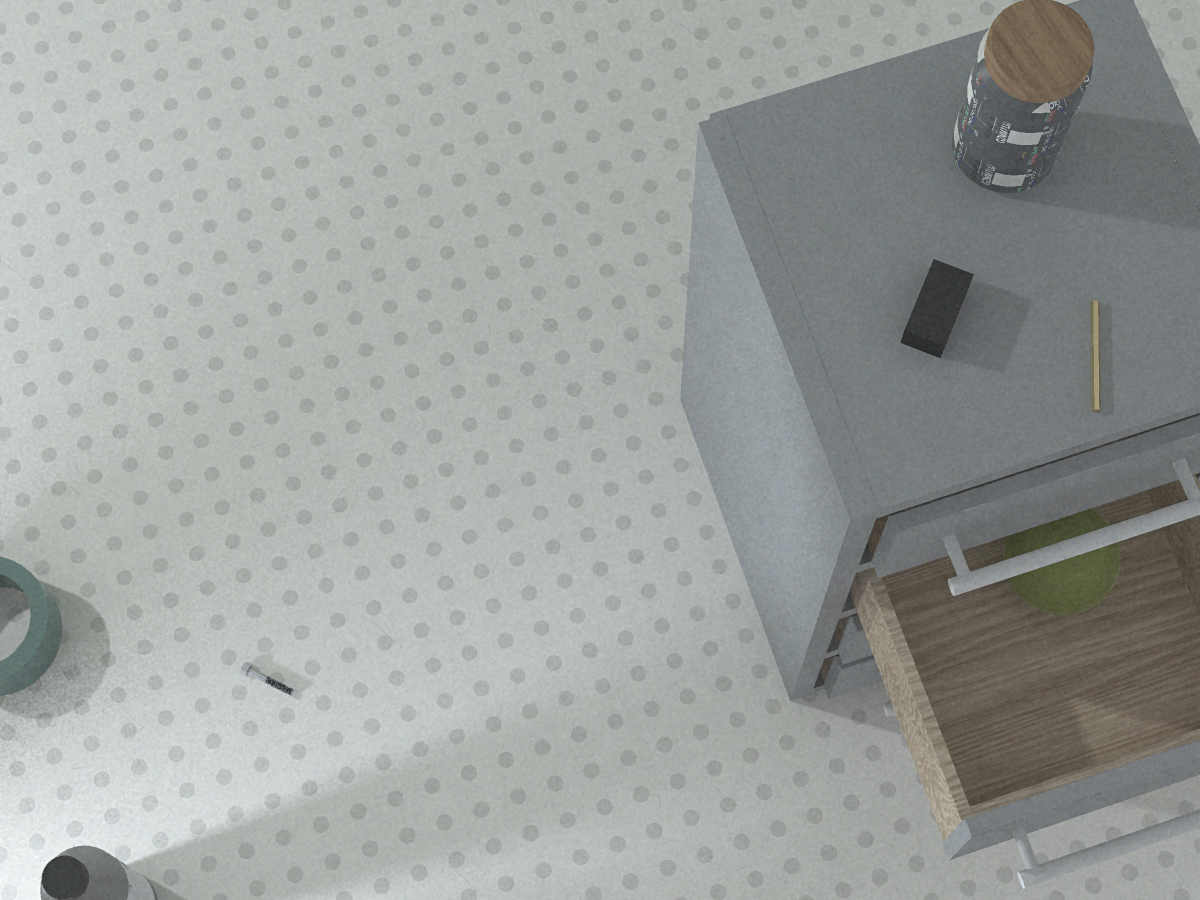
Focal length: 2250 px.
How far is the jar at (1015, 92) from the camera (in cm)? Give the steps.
Real span ≈ 6.2 cm
Edges: (971, 74), (1074, 116)
Span in pixels = √((1074 - 971)² + (116 - 74)²) = 111 px
Depth = focal length × real span / span in pixels = 2250 × 6.2 / 111 = 125.7 cm
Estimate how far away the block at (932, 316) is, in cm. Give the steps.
Real span ≈ 5.3 cm
Edges: (920, 349), (953, 266)
Span in pixels = √((953 - 920)² + (349 - 266)²) = 89 px
Depth = focal length × real span / span in pixels = 2250 × 5.3 / 89 = 134.0 cm
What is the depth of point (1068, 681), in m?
1.50
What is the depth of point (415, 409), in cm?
185.0
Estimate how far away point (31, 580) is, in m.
1.76
